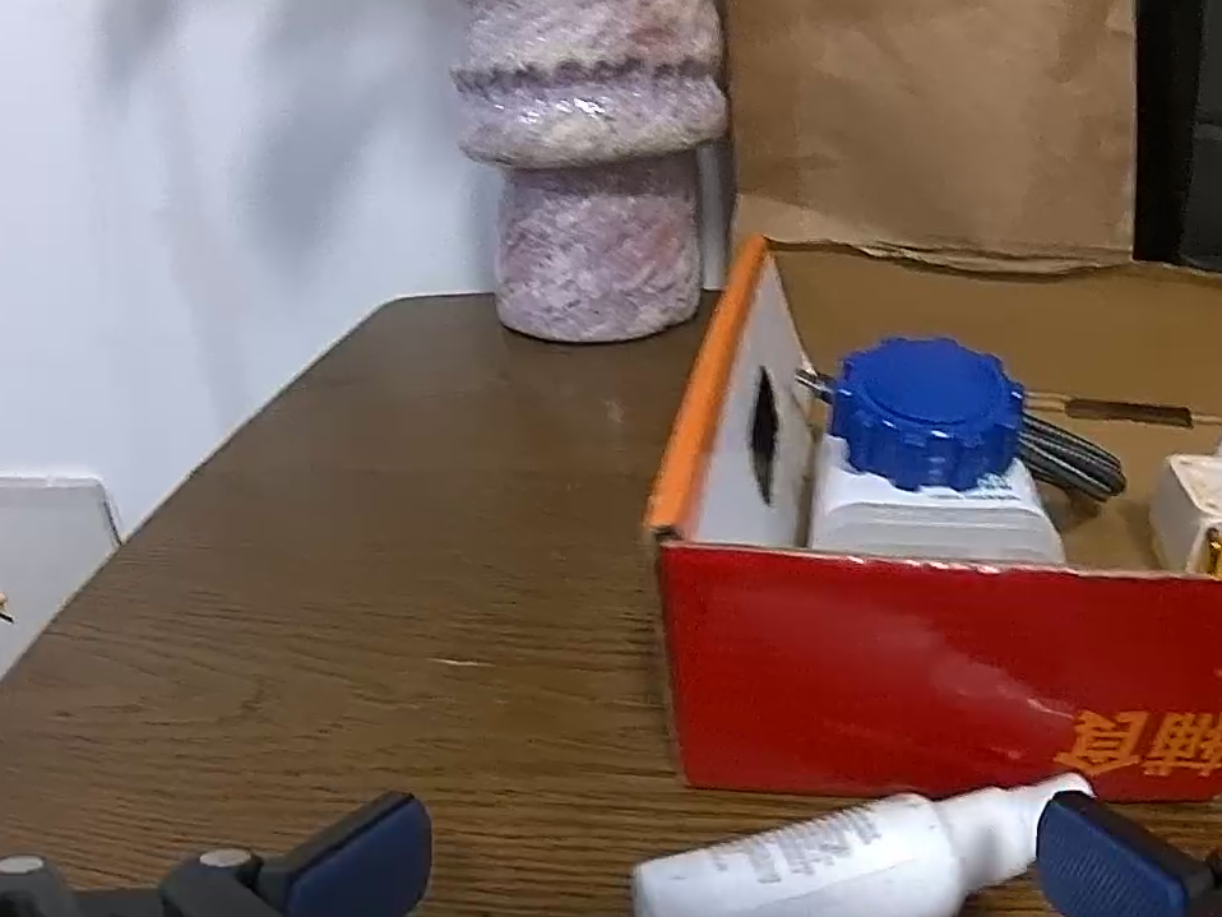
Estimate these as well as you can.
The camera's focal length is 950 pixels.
the cardboard box located at x=815, y=672 depth value (cm): 19
object width the blue ridged cap located at x=921, y=407 (cm): 5
